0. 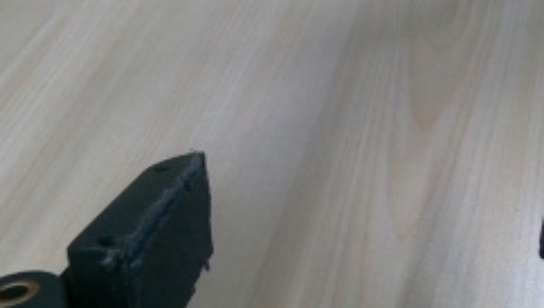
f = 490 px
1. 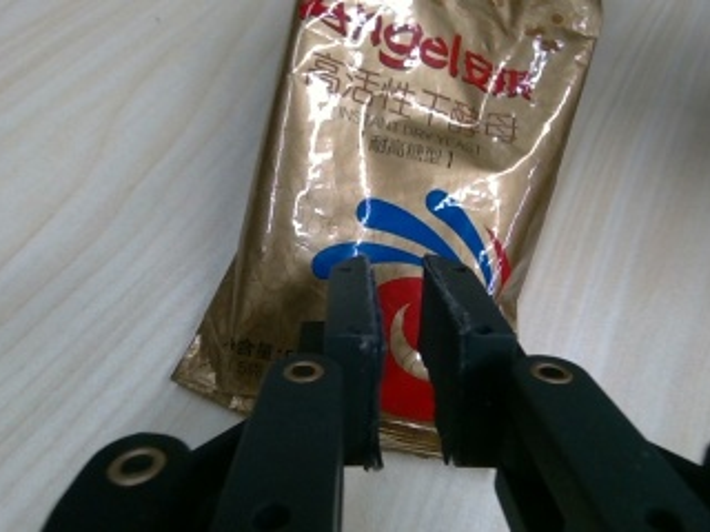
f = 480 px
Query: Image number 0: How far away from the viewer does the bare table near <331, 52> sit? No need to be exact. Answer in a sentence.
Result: The depth of the bare table near <331, 52> is 191 millimetres.
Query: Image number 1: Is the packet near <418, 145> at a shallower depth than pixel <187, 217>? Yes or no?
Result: Yes
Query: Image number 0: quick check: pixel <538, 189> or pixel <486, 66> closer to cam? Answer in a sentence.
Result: In the comparison between pixel <538, 189> and pixel <486, 66>, the closer to the camera is pixel <538, 189>.
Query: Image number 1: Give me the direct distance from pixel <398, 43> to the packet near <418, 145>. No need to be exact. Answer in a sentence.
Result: The estimated distance from the packet near <418, 145> to pixel <398, 43> is 33 millimetres.
